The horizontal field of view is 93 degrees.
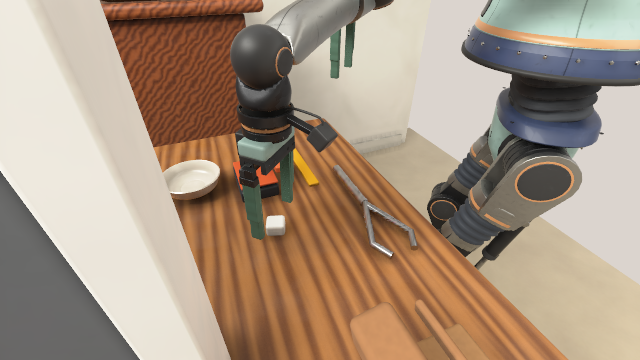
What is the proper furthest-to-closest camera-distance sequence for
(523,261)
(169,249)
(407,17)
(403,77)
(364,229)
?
(403,77)
(407,17)
(523,261)
(364,229)
(169,249)

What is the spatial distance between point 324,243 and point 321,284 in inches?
2.95

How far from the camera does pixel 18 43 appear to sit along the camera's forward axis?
0.255ft

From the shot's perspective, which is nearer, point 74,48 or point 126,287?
point 74,48

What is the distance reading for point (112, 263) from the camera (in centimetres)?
12.4

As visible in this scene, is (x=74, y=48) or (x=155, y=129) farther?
(x=155, y=129)

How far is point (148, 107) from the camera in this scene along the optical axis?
0.875m

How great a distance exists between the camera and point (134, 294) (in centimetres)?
13.7

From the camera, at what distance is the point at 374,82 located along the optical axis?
200.1cm

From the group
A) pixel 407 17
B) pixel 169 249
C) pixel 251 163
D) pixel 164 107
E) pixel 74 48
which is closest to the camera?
pixel 74 48

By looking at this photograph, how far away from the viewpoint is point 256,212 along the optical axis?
15.88 inches

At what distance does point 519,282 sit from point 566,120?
1012mm

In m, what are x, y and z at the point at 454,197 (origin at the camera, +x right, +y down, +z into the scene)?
(0.466, 0.061, 1.057)

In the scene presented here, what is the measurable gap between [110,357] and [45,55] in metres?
0.145

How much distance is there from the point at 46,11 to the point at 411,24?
2.115 metres

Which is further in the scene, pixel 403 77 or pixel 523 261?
pixel 403 77

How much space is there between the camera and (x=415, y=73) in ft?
6.851

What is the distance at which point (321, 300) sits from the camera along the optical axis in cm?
40.0

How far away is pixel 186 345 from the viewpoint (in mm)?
171

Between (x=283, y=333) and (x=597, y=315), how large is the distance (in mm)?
1501

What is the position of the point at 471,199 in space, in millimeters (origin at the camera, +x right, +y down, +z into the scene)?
(377, 48, 758)

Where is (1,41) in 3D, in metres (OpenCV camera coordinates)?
(-0.080, -0.035, 0.076)

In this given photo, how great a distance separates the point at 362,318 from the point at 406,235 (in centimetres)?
34.4
